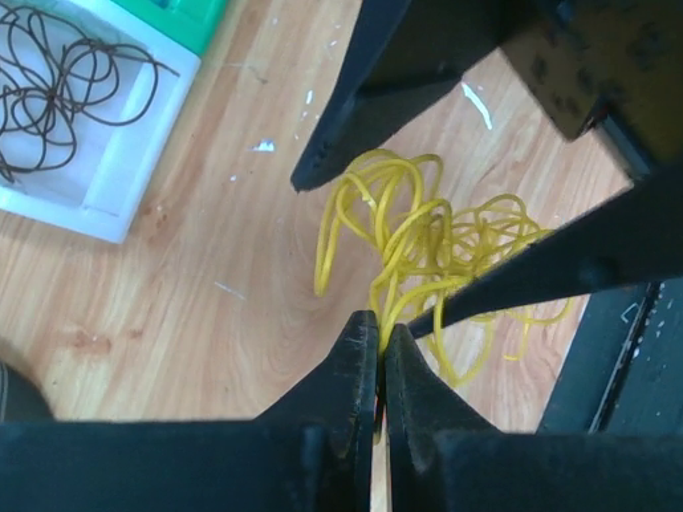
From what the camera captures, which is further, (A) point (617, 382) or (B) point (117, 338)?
(B) point (117, 338)

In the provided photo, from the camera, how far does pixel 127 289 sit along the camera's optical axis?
0.374 m

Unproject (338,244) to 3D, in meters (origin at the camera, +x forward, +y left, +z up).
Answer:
(0.363, 0.001, 0.007)

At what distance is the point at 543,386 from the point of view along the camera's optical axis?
34.9 cm

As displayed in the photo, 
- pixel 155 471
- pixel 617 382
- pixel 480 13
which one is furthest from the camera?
pixel 617 382

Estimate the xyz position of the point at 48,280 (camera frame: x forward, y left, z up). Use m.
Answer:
(0.378, 0.186, -0.016)

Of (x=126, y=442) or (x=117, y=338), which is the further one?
(x=117, y=338)

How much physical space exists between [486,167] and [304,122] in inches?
4.67

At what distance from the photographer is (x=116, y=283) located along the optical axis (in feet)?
1.229

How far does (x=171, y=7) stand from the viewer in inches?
12.92

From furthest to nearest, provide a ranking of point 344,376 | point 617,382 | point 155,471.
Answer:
point 617,382 → point 344,376 → point 155,471

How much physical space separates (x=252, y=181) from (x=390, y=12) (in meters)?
0.248

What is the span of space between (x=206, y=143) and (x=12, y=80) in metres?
0.126

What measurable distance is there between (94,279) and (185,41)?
0.519ft

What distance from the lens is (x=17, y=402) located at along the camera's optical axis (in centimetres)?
35.8

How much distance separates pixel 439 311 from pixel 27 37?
34.5 cm

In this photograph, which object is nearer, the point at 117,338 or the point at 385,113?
the point at 385,113

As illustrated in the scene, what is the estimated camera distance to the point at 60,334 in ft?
1.235

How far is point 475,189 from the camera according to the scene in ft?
1.169

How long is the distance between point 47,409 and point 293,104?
248 millimetres

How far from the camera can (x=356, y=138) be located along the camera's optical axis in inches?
6.70

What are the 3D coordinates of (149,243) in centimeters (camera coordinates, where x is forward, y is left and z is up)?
(37.4, 12.1, 0.8)

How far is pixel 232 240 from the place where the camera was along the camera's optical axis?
36.9 centimetres
